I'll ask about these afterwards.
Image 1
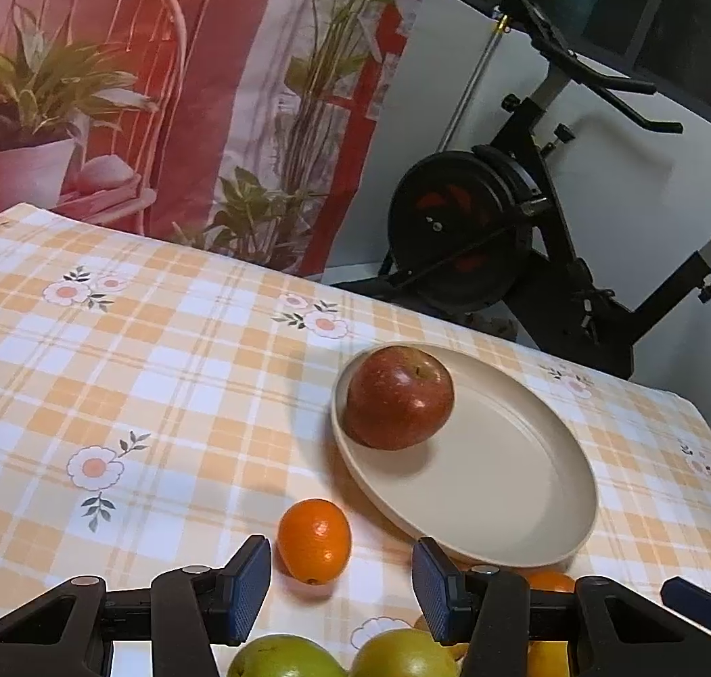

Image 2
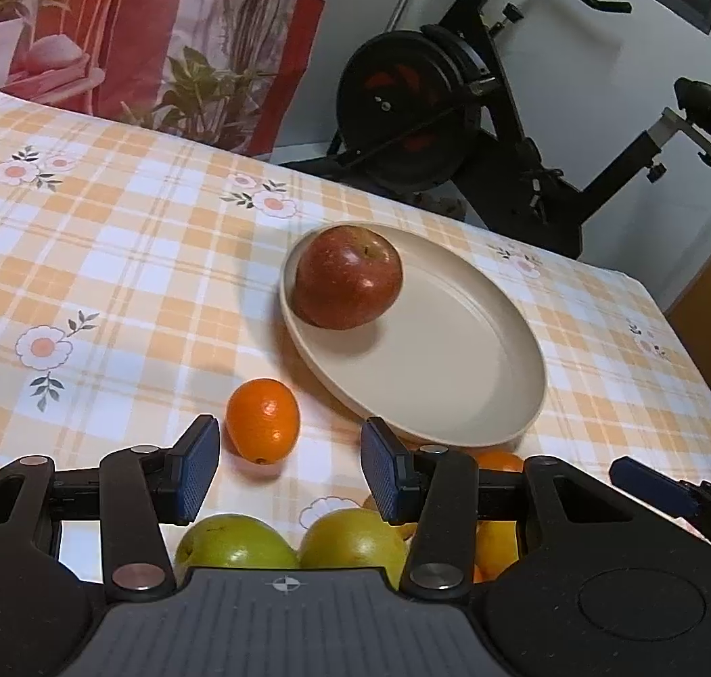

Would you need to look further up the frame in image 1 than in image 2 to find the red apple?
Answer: no
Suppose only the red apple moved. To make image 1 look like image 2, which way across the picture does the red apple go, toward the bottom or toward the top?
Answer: toward the top
